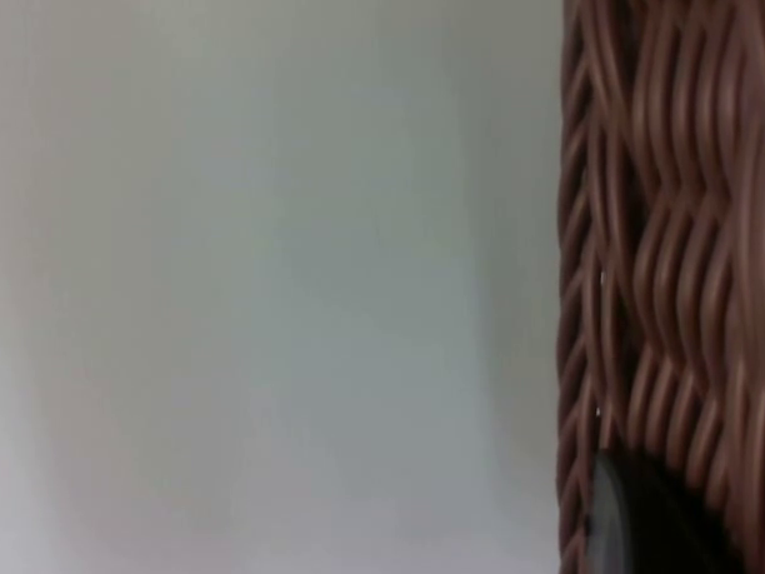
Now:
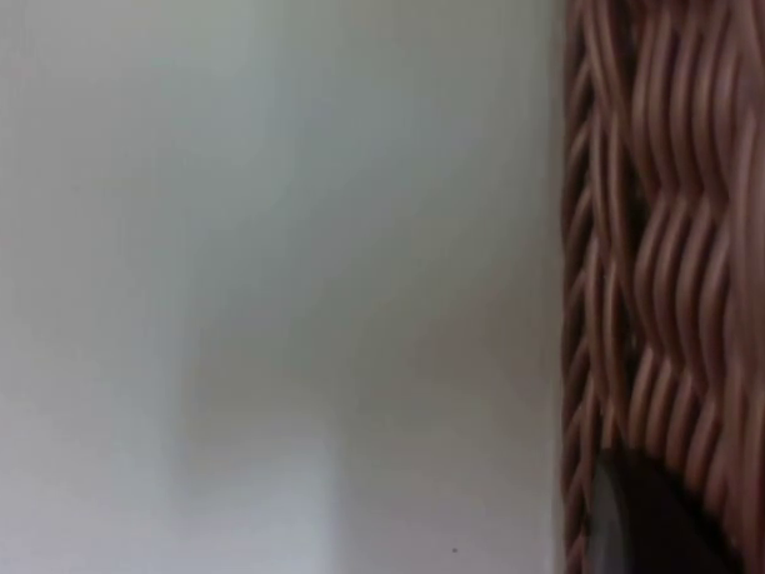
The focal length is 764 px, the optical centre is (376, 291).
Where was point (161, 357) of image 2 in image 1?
[13, 190]
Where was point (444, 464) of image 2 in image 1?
[199, 235]
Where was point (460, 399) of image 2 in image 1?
[199, 196]
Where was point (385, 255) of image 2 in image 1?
[132, 120]
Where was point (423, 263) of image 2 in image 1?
[156, 121]
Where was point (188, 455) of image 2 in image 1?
[41, 242]
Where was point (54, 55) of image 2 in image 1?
out of view
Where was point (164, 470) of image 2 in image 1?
[29, 251]
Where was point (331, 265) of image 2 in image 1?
[100, 129]
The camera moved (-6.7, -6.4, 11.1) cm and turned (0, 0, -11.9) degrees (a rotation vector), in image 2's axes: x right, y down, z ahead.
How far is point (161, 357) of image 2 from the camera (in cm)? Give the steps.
Same point in image 1: (13, 190)
Lens distortion: small
Without the rotation = (13, 190) rotated by (0, 0, 11.9) degrees = (42, 117)
Shift in y = 117 − 357 = -240 px
Pixels from centre = 117 − 291 = -174 px
Depth = (focal length × move down − pixels from centre × move ahead) ÷ shift = (764 × (-6.4) − (-174) × 11.1) ÷ (-240) = (-4889.6 − (-1931.4)) ÷ (-240) = -2958.2 ÷ (-240) = 12.3 cm
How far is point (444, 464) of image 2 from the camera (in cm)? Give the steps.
Same point in image 1: (199, 235)
Lens distortion: small
Without the rotation = (199, 235) rotated by (0, 0, 11.9) degrees = (214, 200)
Shift in y = 200 − 464 = -264 px
Pixels from centre = 200 − 291 = -91 px
Depth = (focal length × move down − pixels from centre × move ahead) ÷ shift = (764 × (-6.4) − (-91) × 11.1) ÷ (-264) = (-4889.6 − (-1010.1)) ÷ (-264) = -3879.5 ÷ (-264) = 14.7 cm
